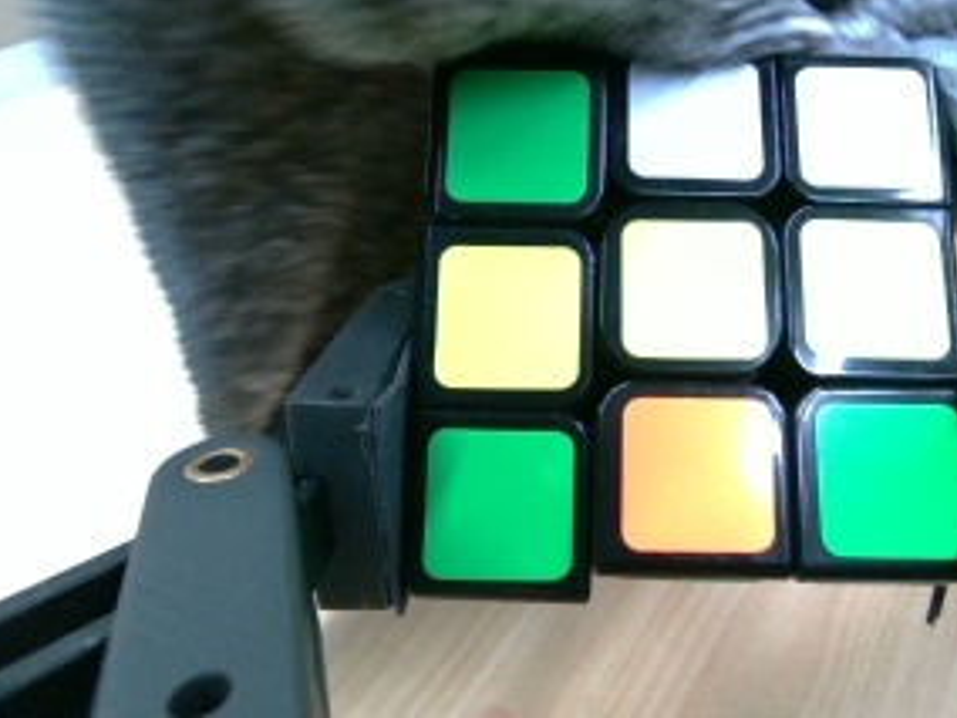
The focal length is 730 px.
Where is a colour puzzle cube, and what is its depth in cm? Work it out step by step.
Location: (692, 406)
Endpoints: (694, 75), (694, 574)
Size in pixels = 574 - 75 = 499 px
Real size ≈ 5.9 cm
Distance = focal length · real size / size in pixels = 730 · 5.9 / 499 = 8.6 cm
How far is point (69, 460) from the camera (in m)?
0.22
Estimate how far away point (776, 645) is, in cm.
17.5
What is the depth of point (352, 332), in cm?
8.7
